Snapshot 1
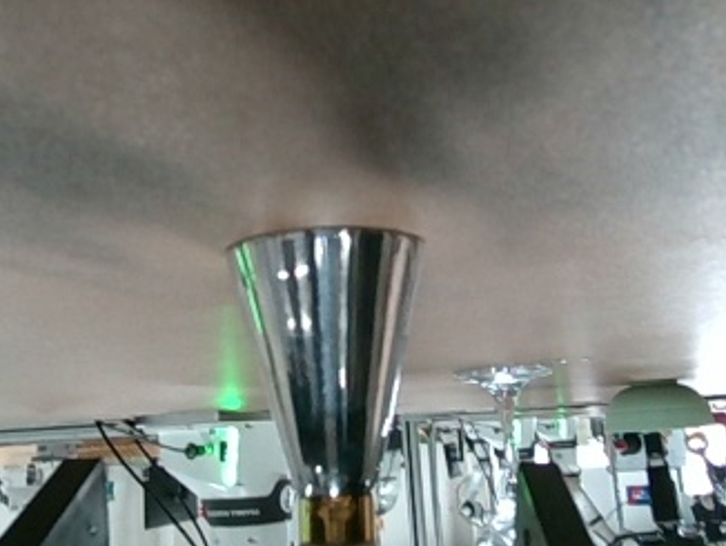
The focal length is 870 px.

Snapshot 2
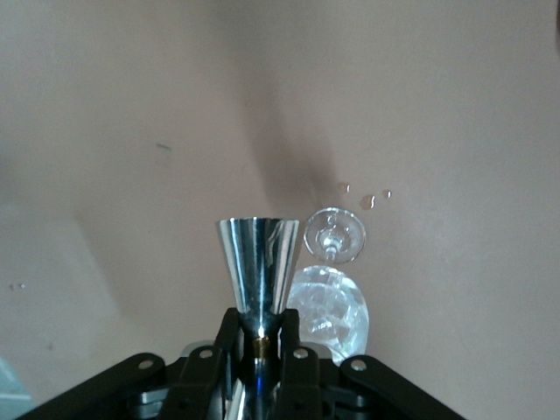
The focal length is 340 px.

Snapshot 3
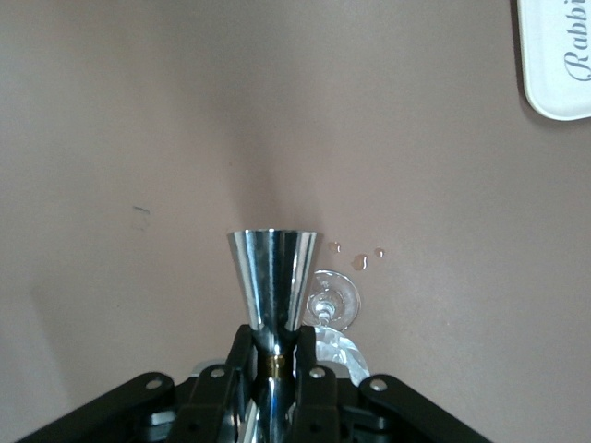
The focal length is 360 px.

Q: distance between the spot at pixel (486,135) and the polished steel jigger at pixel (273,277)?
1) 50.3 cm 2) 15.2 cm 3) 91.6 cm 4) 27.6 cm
4
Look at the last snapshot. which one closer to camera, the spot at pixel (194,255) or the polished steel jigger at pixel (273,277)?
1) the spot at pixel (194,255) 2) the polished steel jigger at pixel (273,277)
2
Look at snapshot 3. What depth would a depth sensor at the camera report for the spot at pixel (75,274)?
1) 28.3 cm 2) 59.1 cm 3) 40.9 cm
3
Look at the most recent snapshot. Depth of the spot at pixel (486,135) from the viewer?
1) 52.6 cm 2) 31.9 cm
2
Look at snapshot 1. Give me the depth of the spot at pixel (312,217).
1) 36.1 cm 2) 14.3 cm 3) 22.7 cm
2
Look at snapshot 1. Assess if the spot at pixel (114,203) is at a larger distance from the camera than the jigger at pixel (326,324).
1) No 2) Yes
1
